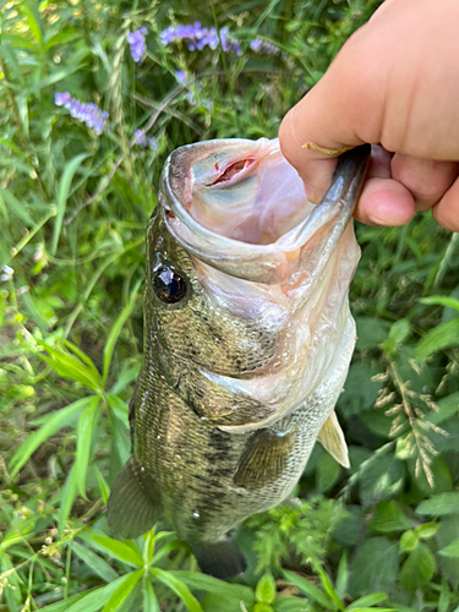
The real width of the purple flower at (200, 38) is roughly eighteen millimetres.
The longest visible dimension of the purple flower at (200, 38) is fifty-two millimetres.
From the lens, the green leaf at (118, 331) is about two hundred ninety-three millimetres away.
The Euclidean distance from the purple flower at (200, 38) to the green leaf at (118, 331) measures two hundred fourteen millimetres.
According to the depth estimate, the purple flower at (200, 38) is three hundred fifty-four millimetres from the camera.
